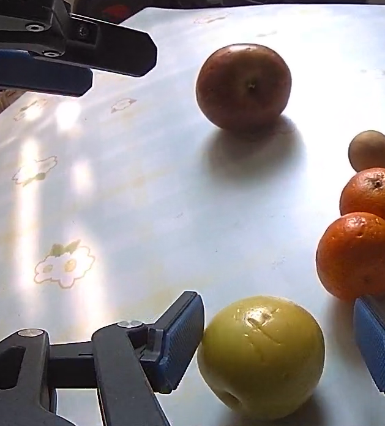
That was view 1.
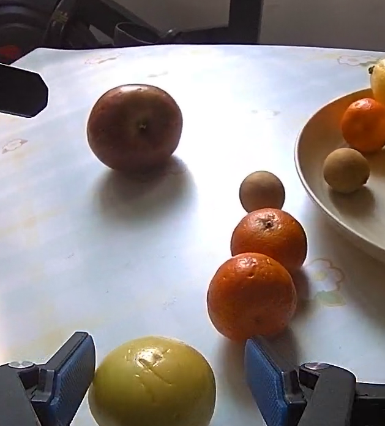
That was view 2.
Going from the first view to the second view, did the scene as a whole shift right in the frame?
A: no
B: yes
A

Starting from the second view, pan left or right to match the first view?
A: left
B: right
A

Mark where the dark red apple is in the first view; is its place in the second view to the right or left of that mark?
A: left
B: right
A

